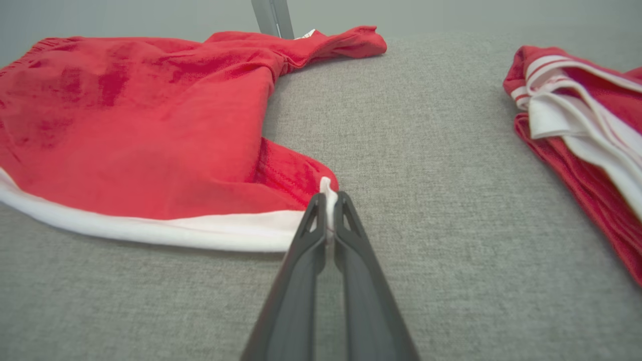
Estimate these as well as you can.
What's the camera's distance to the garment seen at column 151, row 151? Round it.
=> 14 centimetres
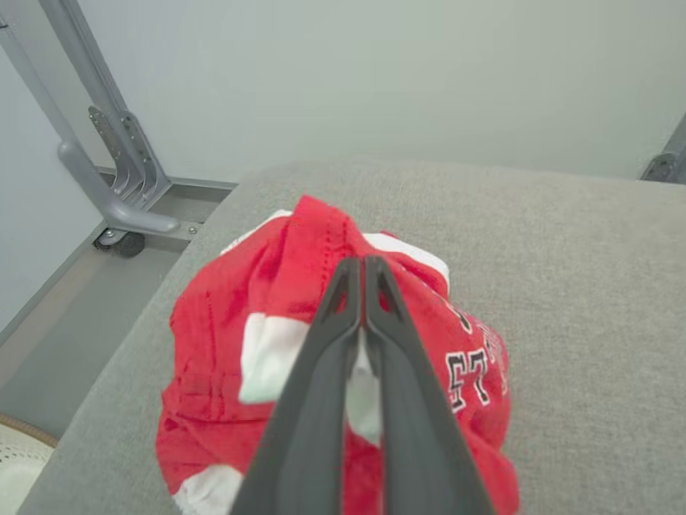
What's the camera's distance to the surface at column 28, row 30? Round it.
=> 52 centimetres
